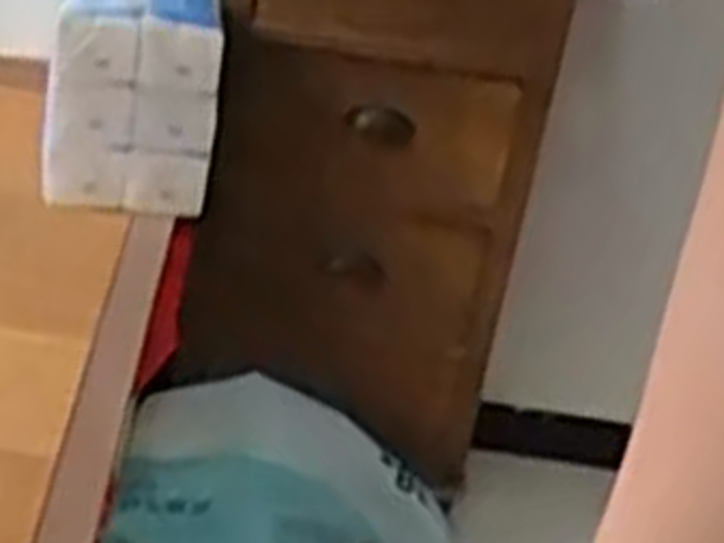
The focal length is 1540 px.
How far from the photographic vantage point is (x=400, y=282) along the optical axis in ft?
6.329

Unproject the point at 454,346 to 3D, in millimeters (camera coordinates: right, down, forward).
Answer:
(114, 94, 1950)

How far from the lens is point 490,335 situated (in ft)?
6.495

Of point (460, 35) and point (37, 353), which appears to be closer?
point (37, 353)

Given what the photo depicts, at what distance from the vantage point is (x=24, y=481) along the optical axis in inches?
49.41

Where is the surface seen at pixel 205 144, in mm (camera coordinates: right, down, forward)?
(-178, -145, 1754)

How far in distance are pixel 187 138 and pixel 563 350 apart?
63.5cm

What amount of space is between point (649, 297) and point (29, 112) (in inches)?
34.72

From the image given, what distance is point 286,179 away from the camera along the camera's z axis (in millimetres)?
1837

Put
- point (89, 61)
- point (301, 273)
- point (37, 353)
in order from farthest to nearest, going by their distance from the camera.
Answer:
1. point (301, 273)
2. point (89, 61)
3. point (37, 353)

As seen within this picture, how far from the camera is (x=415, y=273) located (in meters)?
1.919

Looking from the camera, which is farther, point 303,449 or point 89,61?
point 303,449

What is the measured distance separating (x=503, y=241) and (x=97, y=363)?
0.648 m

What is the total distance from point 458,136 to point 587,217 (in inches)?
12.53

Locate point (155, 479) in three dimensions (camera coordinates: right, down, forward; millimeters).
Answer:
(-233, 237, 1740)

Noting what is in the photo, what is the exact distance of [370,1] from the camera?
176.1 cm

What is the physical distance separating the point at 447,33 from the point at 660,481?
4.792 feet

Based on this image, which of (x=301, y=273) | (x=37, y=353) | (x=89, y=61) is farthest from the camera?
(x=301, y=273)

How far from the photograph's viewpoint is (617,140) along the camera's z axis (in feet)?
6.851

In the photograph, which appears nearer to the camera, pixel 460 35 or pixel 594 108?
pixel 460 35

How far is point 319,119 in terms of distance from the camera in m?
1.821

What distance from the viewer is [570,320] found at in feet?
6.849

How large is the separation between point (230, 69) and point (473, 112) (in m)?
0.287
